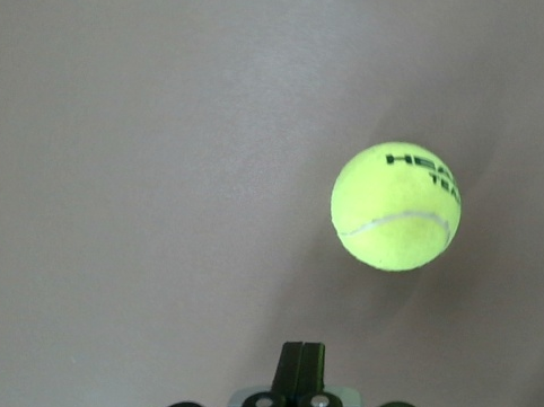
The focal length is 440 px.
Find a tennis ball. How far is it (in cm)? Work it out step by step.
Position in the image: (395, 196)
Edge pixels: (331, 206), (459, 206)
Size in the image = 459 - 331 = 128 px
True size ≈ 6.5 cm
Depth = focal length × true size / size in the image = 440 × 6.5 / 128 = 22.3 cm
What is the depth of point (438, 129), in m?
0.25
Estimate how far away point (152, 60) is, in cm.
25.0
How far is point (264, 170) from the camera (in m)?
0.26
